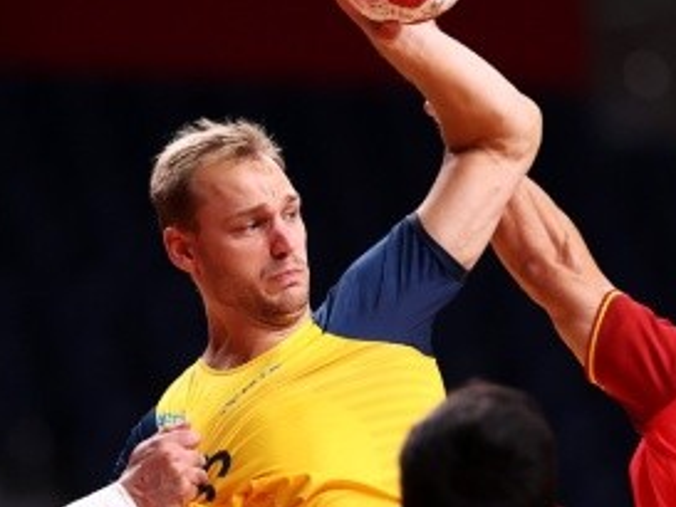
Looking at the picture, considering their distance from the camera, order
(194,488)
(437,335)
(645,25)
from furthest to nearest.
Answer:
1. (645,25)
2. (437,335)
3. (194,488)

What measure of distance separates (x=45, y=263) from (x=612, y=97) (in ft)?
22.4

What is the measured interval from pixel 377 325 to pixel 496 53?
69.8 ft

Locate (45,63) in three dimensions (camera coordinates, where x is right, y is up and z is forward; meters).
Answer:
(-1.71, 1.11, 30.80)

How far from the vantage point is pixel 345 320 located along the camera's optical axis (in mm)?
11460

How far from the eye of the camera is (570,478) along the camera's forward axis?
2698cm

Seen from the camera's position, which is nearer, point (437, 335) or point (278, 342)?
point (278, 342)

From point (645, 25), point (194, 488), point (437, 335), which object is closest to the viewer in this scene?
point (194, 488)

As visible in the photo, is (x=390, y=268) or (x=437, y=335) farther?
(x=437, y=335)

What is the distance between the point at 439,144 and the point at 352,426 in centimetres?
2094

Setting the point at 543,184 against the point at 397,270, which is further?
the point at 543,184

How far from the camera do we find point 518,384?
92.6 feet

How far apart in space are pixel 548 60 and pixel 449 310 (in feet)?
14.6

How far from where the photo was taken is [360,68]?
32166 millimetres

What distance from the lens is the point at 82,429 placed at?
26.6 metres

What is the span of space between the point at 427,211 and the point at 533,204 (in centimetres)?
75

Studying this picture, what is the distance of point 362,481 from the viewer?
35.8 feet

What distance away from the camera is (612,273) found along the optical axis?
30210 millimetres

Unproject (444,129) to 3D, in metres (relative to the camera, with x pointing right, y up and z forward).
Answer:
(0.23, 0.27, 11.50)

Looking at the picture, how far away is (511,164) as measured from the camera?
11542 millimetres

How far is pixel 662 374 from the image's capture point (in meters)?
11.9

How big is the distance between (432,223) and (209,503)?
0.79 meters

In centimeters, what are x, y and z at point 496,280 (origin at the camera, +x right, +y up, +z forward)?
(89, -15, 2968)
